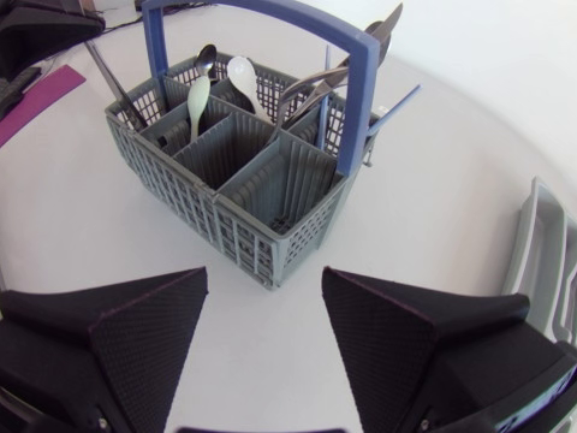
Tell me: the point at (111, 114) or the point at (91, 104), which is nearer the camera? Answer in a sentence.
For the point at (111, 114) versus the point at (91, 104), closer to the camera is the point at (111, 114).
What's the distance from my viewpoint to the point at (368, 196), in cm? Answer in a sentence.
In camera coordinates, the point at (368, 196) has a depth of 32.3cm.
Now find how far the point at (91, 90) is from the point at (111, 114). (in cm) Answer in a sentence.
The point at (111, 114) and the point at (91, 90) sit about 37.6cm from each other.
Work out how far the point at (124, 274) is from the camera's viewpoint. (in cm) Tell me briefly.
The depth of the point at (124, 274) is 24.4cm.
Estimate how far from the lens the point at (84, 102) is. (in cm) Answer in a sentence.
Seen from the camera, the point at (84, 102) lies at a depth of 40.2cm.
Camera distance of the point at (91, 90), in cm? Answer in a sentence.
The camera sees the point at (91, 90) at a depth of 42.6cm.
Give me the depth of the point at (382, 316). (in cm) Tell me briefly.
The point at (382, 316) is at a depth of 7.1cm.
